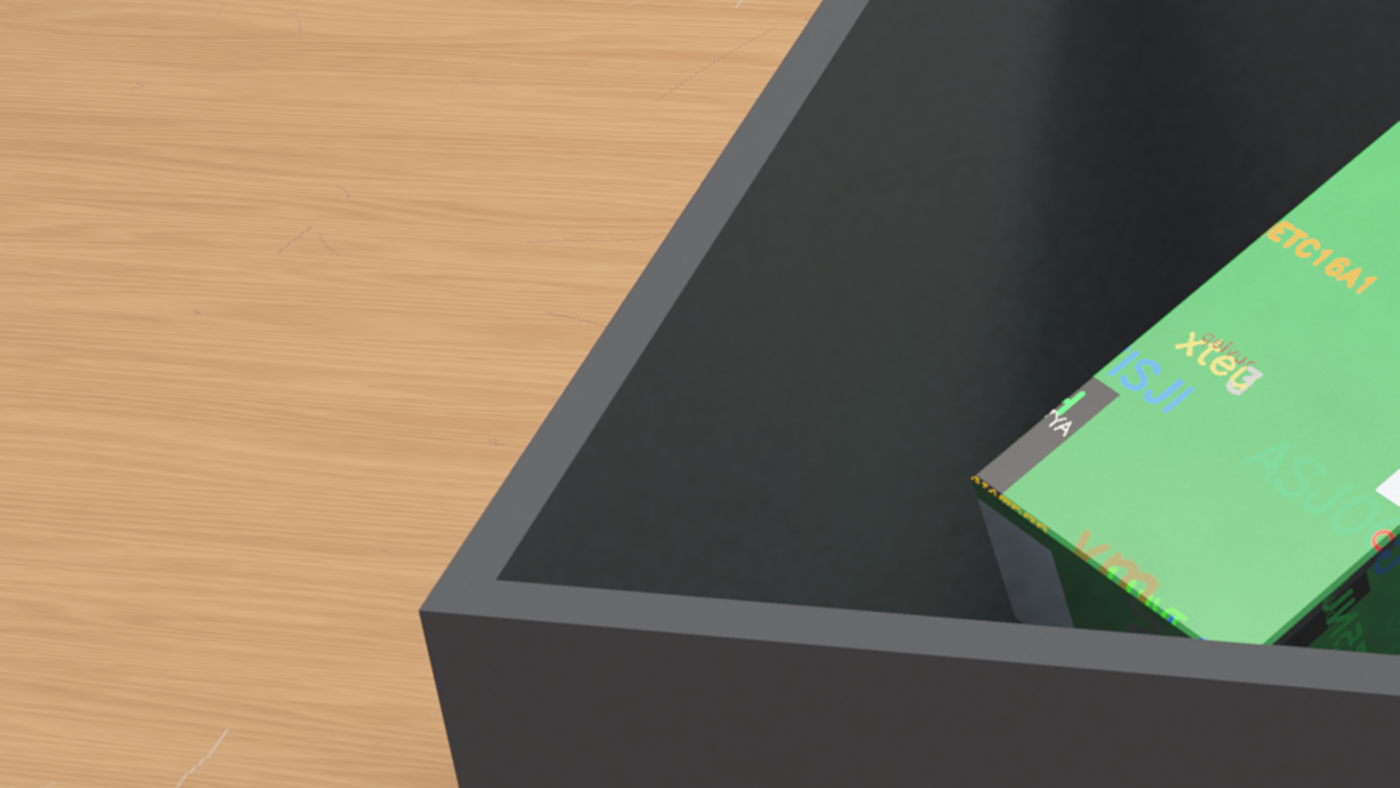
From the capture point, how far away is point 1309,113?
1.00 meters

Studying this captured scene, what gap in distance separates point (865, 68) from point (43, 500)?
0.38m

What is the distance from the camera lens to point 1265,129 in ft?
3.31

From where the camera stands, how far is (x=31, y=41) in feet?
4.51

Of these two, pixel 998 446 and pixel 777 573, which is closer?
pixel 777 573

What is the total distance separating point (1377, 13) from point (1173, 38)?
5.0 cm

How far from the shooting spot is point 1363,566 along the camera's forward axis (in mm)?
749

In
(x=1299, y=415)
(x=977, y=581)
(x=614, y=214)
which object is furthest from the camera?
(x=614, y=214)

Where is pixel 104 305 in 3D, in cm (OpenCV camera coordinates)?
(-17.0, -2.5, 122.2)

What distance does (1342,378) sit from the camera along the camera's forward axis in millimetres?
777

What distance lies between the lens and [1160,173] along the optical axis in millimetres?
1026

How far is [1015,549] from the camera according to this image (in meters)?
0.79

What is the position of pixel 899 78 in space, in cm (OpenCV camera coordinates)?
(3.9, -6.2, 84.6)

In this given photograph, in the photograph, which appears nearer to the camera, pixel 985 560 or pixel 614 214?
pixel 985 560

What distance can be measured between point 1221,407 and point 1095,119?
208 mm

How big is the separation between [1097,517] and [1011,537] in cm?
2.3

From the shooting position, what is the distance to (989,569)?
92.2cm

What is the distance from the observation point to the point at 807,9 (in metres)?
1.31

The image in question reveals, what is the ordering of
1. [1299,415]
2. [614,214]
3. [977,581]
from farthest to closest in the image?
[614,214], [977,581], [1299,415]

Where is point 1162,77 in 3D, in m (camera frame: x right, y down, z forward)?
(0.109, -0.075, 1.011)

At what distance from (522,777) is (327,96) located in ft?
2.13

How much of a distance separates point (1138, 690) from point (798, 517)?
0.595 feet
